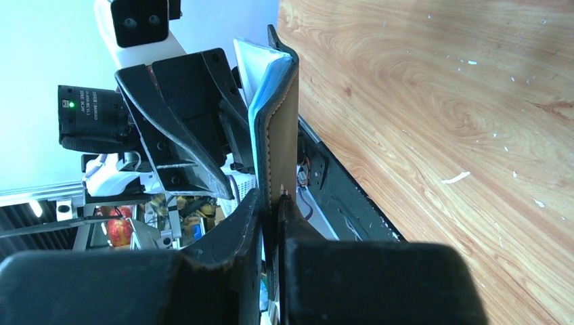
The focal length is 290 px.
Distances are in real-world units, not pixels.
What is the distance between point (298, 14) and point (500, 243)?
501 mm

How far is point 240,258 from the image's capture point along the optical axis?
6.3 cm

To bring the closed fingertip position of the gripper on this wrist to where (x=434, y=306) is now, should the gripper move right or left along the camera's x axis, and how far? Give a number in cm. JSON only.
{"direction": "right", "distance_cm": 2.2}

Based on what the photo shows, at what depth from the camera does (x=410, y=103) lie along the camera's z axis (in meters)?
0.323

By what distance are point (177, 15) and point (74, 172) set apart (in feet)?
2.498

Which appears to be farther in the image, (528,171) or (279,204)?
(528,171)

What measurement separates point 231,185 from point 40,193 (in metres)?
0.871

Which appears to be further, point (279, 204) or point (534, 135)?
point (534, 135)

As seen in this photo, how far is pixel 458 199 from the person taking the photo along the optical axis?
0.280 m

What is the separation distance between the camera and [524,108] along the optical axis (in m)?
0.217

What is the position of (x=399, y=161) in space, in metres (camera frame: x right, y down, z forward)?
(0.139, 0.001, 0.352)

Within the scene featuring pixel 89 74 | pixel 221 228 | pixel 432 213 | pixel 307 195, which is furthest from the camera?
pixel 89 74

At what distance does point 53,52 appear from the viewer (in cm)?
62.4

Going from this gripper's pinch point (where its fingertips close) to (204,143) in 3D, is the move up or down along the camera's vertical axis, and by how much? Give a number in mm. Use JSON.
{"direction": "up", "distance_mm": 32}

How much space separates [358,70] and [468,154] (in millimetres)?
197

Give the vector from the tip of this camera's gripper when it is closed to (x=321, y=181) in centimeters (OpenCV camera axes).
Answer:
(7.6, 2.1, 39.4)

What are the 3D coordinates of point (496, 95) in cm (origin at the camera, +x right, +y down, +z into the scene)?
(17.3, -5.4, 23.4)

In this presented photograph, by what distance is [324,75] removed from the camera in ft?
1.639

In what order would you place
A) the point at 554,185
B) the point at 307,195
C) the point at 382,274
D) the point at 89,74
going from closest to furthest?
the point at 382,274 → the point at 554,185 → the point at 307,195 → the point at 89,74

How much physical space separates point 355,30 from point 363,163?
0.186m

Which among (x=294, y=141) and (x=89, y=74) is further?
(x=89, y=74)

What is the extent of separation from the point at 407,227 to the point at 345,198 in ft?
0.462

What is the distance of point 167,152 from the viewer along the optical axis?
0.230 m

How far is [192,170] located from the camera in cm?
21.7

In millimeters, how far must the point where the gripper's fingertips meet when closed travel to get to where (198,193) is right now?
94

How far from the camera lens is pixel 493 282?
0.256m

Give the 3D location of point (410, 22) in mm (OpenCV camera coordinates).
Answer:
(135, -148, 307)
